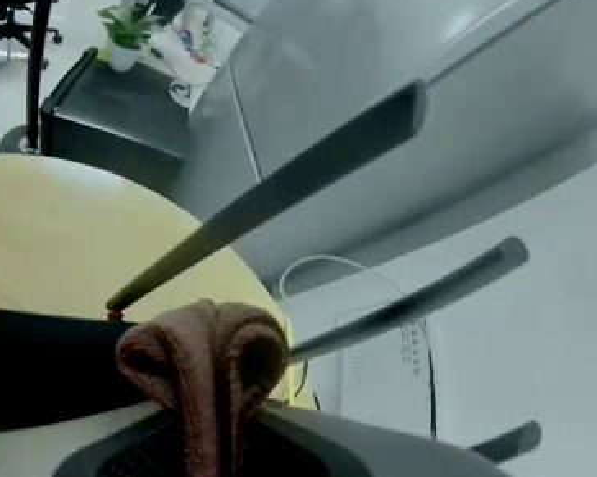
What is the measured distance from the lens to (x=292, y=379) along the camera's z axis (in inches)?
10.17

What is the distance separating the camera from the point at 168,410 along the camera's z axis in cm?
6.7

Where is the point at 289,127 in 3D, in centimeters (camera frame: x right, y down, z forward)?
(-0.9, -19.1, 42.0)

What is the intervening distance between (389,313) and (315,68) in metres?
0.43

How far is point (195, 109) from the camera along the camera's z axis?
2.364 ft

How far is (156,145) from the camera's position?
1.814 feet

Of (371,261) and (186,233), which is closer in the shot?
(186,233)

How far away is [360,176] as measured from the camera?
503 mm

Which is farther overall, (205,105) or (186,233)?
(205,105)

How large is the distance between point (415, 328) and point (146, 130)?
77.8cm

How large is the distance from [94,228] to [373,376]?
0.54 meters

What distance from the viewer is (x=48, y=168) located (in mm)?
150

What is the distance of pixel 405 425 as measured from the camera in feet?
1.27

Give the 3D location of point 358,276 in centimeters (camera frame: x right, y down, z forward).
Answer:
(14.7, 8.9, 61.7)

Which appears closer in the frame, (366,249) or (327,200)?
(327,200)

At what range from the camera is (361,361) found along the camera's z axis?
0.51 metres

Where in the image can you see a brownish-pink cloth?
(204, 361)

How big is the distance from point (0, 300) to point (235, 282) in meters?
0.23
